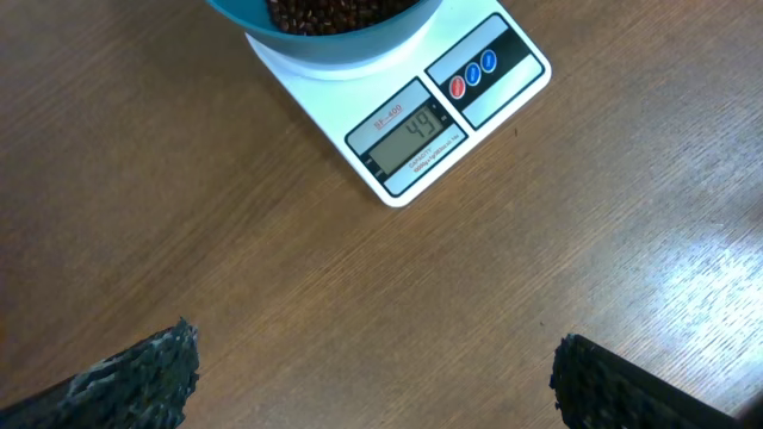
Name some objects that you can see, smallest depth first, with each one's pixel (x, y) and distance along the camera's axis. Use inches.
1. blue bowl: [253, 16], 9.7 in
2. white digital kitchen scale: [404, 116], 10.5 in

